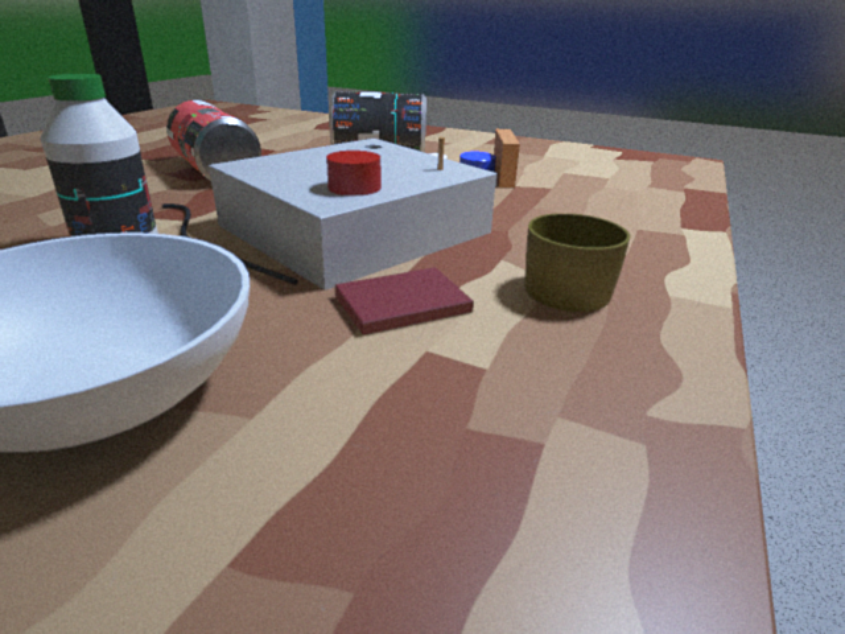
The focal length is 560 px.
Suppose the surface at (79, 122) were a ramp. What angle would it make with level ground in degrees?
Approximately 56 degrees.
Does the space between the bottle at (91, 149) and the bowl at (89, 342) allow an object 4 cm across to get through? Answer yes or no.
Yes.
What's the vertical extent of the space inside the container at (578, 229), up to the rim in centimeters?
Approximately 4 cm.
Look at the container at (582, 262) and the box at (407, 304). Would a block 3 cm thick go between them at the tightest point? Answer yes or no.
Yes.
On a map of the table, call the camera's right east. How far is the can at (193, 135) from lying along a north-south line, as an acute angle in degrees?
Approximately 35 degrees.
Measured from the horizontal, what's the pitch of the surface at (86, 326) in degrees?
Approximately 33 degrees.
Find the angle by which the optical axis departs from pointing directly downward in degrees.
Approximately 60 degrees.
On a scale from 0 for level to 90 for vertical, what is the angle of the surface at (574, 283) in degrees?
Approximately 85 degrees.
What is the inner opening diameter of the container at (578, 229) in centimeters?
Approximately 6 cm.
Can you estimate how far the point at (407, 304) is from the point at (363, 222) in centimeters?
Approximately 7 cm.
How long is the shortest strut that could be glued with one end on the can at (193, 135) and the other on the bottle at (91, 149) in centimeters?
Approximately 12 cm.
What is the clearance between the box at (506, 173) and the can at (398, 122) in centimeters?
Approximately 8 cm.
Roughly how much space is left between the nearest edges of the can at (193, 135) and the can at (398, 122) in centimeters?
Approximately 9 cm.
